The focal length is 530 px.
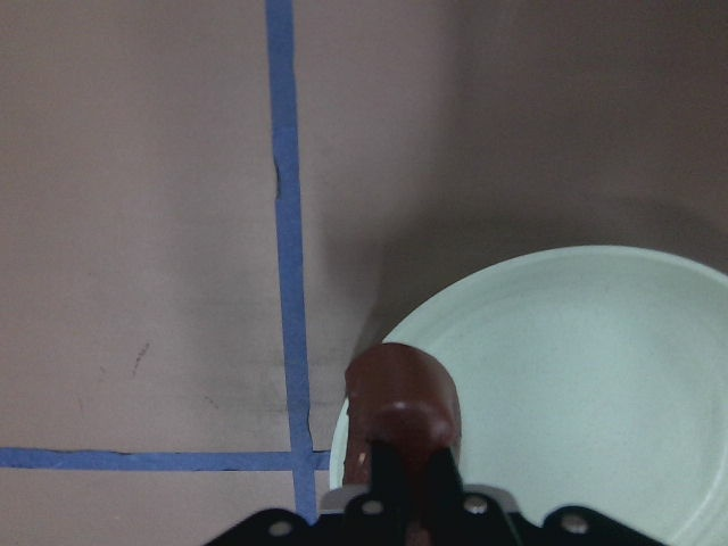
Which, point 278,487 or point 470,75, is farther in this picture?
point 278,487

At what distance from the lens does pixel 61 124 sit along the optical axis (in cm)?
20.6

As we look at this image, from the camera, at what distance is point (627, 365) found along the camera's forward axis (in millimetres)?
223

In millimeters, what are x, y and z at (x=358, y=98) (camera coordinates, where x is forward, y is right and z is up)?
(200, -4, 66)

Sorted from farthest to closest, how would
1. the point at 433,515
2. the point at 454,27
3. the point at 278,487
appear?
1. the point at 278,487
2. the point at 454,27
3. the point at 433,515

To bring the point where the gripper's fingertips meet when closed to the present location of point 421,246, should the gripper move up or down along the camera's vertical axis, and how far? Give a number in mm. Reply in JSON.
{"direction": "up", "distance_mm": 69}

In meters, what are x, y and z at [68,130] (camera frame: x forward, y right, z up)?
(0.207, -0.118, 0.056)

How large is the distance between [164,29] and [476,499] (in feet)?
0.623

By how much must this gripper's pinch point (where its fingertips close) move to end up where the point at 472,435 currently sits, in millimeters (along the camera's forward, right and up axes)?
(73, 34, -14)

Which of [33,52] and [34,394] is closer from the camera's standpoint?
[33,52]

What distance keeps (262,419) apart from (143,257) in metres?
0.088

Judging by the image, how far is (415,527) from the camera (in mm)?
136

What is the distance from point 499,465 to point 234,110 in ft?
0.622

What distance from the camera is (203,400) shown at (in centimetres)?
23.8

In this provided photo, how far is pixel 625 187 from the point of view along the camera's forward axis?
0.206m

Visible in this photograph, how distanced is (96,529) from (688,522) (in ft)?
0.931

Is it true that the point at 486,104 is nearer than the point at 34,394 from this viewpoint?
Yes

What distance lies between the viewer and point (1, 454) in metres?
0.250

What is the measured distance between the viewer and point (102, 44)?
0.648ft

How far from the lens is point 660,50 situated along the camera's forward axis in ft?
0.632

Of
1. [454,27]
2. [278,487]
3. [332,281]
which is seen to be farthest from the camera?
[278,487]

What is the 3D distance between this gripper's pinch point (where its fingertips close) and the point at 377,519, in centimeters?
5.3

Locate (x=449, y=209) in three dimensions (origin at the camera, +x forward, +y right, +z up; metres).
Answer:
(0.211, 0.032, 0.025)

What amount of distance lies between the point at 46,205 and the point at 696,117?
0.850 feet

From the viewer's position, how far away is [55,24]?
19.6 centimetres

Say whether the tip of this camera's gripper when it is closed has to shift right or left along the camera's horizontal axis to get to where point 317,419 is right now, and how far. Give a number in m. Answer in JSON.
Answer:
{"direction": "left", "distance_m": 0.035}

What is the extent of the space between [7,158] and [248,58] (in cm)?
10.7
